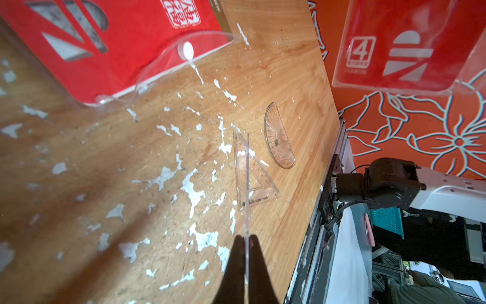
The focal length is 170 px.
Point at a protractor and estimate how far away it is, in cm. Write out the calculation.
Location: (280, 136)
Endpoints: (266, 110), (287, 168)
Apparent size = √((287 - 266)² + (168 - 110)²) = 62 px
Actual size ≈ 8.8 cm
Depth = focal length × actual size / apparent size = 170 × 8.8 / 62 = 24.1 cm
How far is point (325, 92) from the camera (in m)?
0.479
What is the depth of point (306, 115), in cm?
35.0
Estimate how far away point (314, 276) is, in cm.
28.5
